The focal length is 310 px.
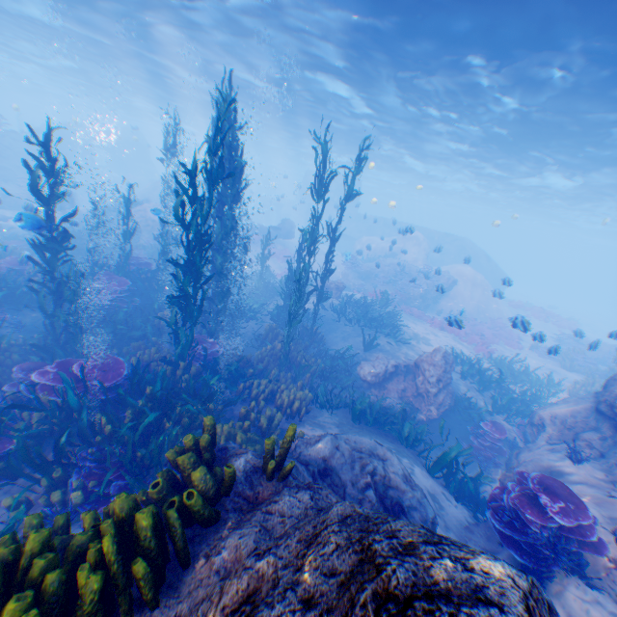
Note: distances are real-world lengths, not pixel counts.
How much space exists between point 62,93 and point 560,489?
63.6m

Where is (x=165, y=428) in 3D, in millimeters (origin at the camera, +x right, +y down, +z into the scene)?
(-3004, 2518, 6473)

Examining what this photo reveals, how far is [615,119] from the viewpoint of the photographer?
46.9 feet

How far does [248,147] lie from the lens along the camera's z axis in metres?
51.7

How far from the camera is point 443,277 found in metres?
25.2

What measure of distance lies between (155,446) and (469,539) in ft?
19.9

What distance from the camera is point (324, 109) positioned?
22.9m

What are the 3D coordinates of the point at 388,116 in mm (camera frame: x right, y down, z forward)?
(5442, -13160, 21109)

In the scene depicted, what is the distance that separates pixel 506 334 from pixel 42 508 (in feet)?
87.1

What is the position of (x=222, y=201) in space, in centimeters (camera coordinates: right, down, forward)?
(-274, -339, 981)

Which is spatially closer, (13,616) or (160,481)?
(13,616)

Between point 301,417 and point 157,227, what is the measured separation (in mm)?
18268

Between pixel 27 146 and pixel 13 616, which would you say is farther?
pixel 27 146

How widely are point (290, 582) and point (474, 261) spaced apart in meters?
39.3

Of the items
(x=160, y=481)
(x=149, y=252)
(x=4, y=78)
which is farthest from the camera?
(x=4, y=78)

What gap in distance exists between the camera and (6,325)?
30.8ft

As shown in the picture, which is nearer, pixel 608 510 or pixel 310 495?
pixel 310 495

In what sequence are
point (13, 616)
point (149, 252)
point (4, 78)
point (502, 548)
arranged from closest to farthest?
point (13, 616), point (502, 548), point (149, 252), point (4, 78)

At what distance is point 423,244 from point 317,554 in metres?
33.0

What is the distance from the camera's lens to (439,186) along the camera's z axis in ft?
147

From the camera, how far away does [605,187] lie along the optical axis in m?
25.4

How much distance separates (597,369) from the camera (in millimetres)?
18750

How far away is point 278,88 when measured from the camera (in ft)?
68.4
